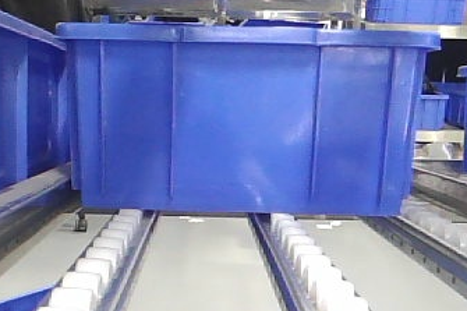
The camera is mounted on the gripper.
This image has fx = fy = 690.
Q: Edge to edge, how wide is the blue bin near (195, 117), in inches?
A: 6.8 in.
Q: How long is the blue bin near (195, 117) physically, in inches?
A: 12.8 in.
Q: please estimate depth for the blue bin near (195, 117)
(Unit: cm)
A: 66.4 cm.
